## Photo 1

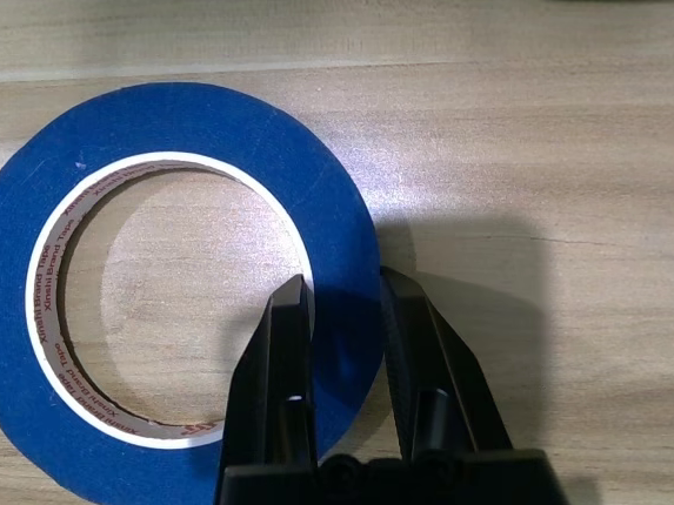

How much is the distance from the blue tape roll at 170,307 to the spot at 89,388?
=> Approx. 36mm.
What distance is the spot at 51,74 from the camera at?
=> Approx. 163mm.
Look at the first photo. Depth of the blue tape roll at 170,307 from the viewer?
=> Approx. 157mm.
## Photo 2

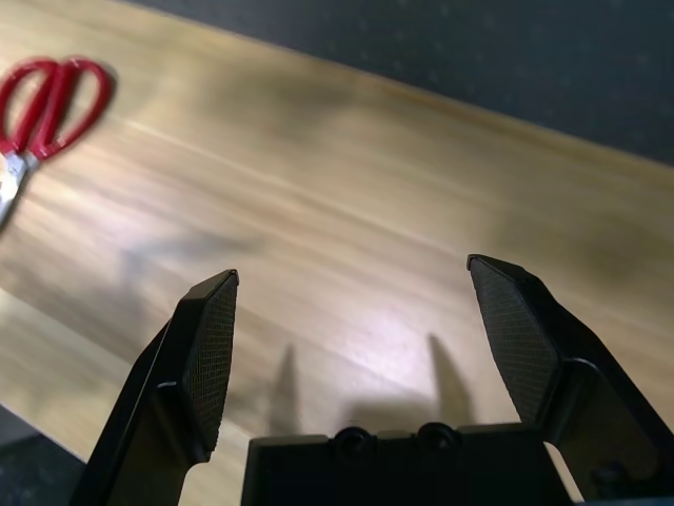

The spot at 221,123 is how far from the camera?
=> Approx. 284mm.
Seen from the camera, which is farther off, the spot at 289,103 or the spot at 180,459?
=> The spot at 289,103.
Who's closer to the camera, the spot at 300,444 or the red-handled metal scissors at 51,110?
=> The spot at 300,444.
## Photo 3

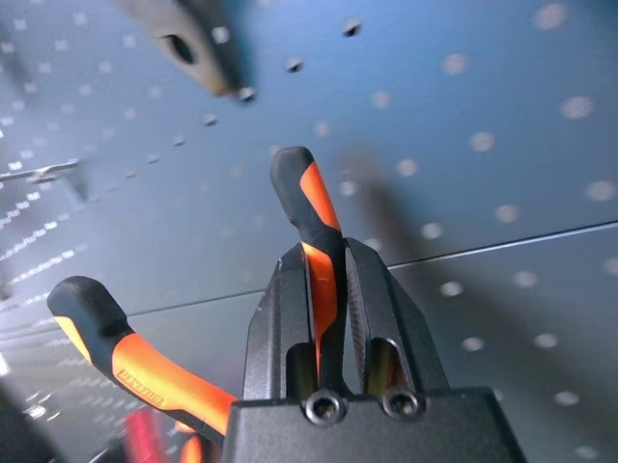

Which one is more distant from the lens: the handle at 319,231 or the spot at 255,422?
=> The handle at 319,231.
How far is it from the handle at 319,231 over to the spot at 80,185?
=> Approx. 226mm.
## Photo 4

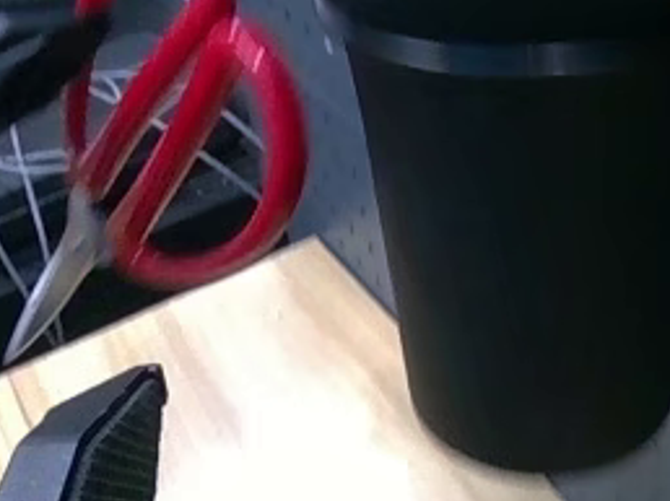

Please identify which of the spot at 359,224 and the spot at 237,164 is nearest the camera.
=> The spot at 359,224.
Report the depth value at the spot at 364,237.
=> Approx. 570mm.
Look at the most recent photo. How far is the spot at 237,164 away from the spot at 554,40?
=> Approx. 691mm.
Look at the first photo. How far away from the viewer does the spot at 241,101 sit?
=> Approx. 150mm.
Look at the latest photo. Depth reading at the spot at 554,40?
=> Approx. 178mm.
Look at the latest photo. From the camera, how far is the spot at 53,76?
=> Approx. 282mm.
